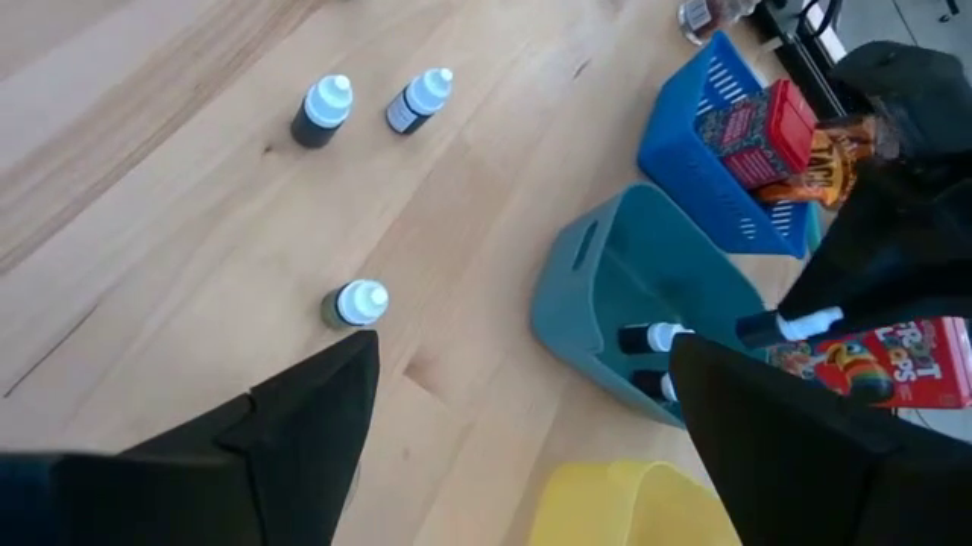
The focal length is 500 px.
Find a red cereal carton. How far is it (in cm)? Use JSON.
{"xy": [896, 366], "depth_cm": 35.4}
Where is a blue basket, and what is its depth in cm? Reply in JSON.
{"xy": [751, 228], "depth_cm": 36.7}
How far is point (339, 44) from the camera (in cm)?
25.1
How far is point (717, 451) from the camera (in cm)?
8.9
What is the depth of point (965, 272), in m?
0.217
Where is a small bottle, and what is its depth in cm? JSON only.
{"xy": [419, 100], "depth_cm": 23.5}
